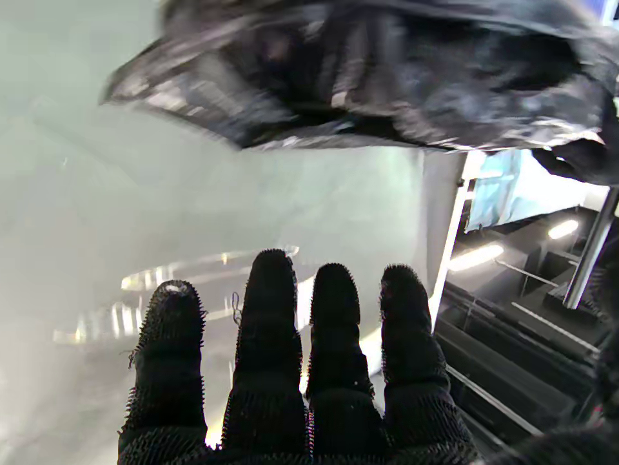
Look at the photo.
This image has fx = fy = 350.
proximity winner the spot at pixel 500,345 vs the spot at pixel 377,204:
the spot at pixel 377,204
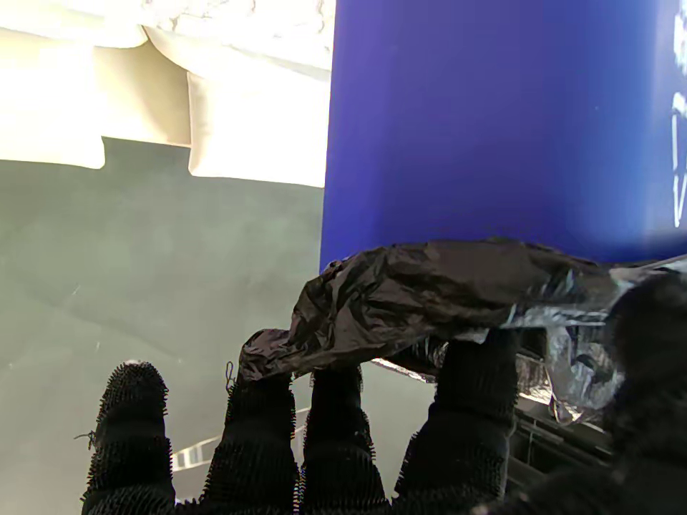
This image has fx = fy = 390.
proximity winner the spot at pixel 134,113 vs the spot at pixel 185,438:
the spot at pixel 134,113
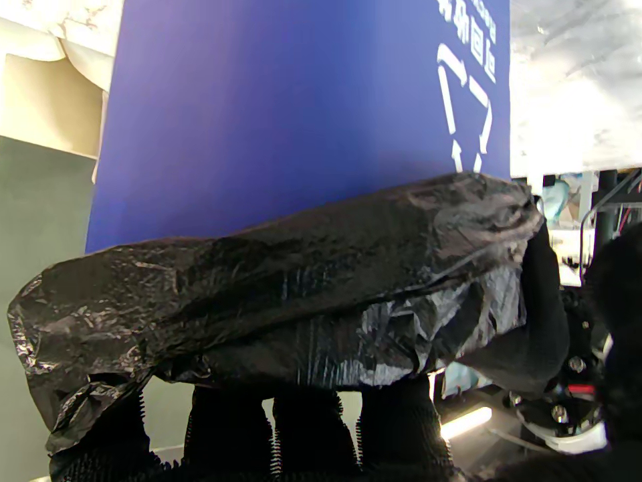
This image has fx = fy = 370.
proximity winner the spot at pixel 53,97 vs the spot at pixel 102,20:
the spot at pixel 102,20
